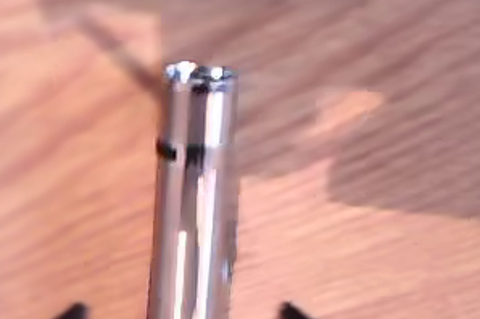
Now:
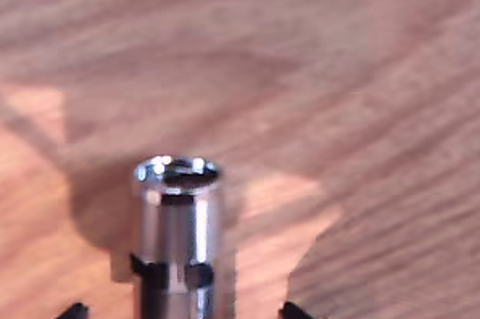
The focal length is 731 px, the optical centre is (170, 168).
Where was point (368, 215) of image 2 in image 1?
[356, 119]
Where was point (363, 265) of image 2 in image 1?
[349, 163]
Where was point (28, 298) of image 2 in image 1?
[62, 188]
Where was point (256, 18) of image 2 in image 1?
out of view
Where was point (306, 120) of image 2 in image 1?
[310, 35]
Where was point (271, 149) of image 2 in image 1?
[279, 59]
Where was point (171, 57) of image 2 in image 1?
out of view
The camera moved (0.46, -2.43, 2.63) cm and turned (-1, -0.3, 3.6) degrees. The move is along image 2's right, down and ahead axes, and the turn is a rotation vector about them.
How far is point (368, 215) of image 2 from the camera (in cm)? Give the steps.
In image 1: (356, 119)
Lens distortion: small
Corrected for the turn = (356, 119) rotated by (1, 0.3, -3.6) degrees = (356, 94)
Parallax in y = 94 − 215 = -121 px
Pixels from centre = 94 − 168 = -74 px
Depth = (focal length × move down − pixels from centre × move ahead) / parallax = (731 × (-2.43) − (-74) × 2.63) / (-121) = (-1776.33 − (-194.62)) / (-121) = -1581.71 / (-121) = 13.1 cm
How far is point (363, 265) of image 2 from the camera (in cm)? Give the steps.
In image 1: (349, 163)
Lens distortion: small
Corrected for the turn = (349, 163) rotated by (1, 0.3, -3.6) degrees = (352, 139)
Parallax in y = 139 − 265 = -126 px
Pixels from centre = 139 − 168 = -29 px
Depth = (focal length × move down − pixels from centre × move ahead) / parallax = (731 × (-2.43) − (-29) × 2.63) / (-126) = (-1776.33 − (-76.27)) / (-126) = -1700.06 / (-126) = 13.5 cm
